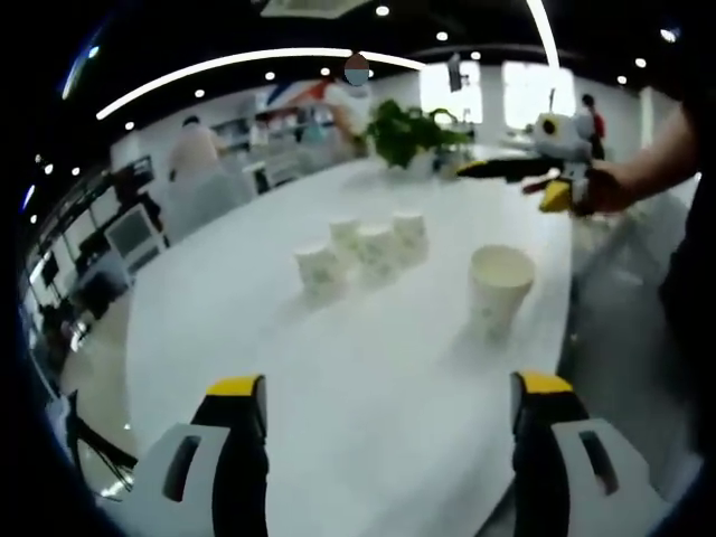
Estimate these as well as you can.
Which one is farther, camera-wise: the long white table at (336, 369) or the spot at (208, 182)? The spot at (208, 182).
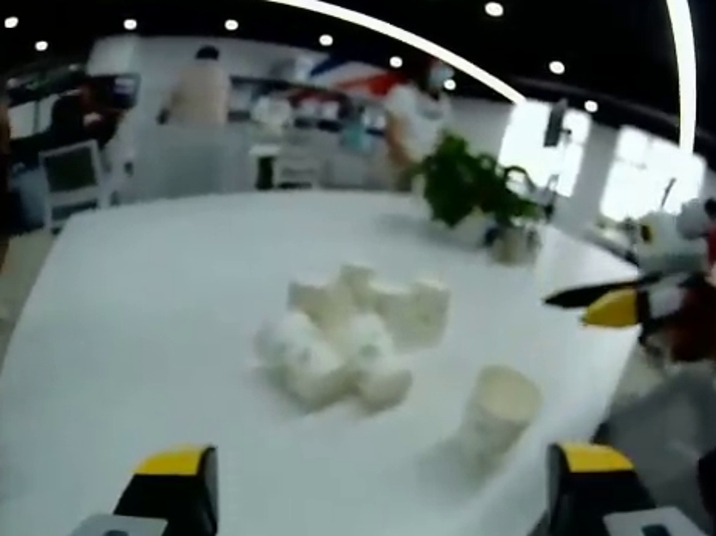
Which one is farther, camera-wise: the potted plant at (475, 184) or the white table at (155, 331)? The potted plant.
